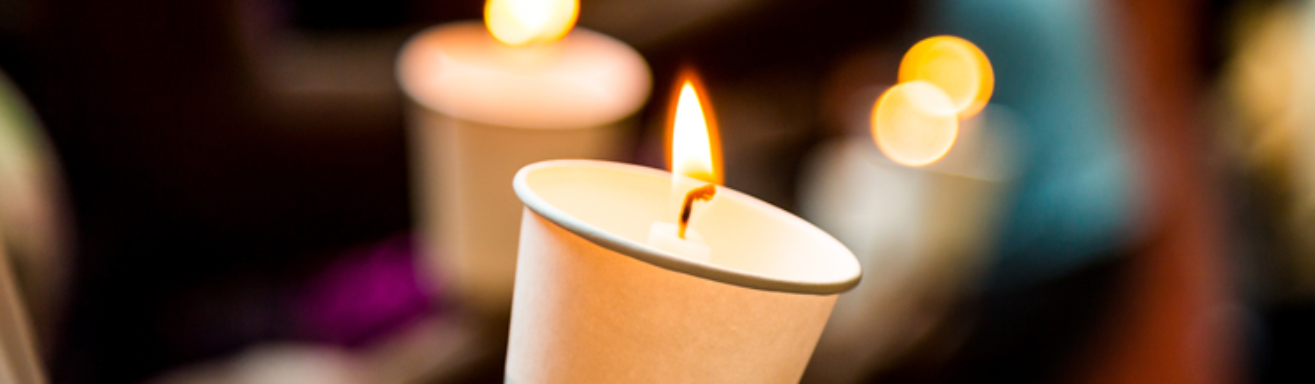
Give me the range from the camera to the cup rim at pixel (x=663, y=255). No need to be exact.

It's 171 mm away.

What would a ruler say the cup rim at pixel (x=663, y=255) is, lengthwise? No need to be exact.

72 mm end to end.

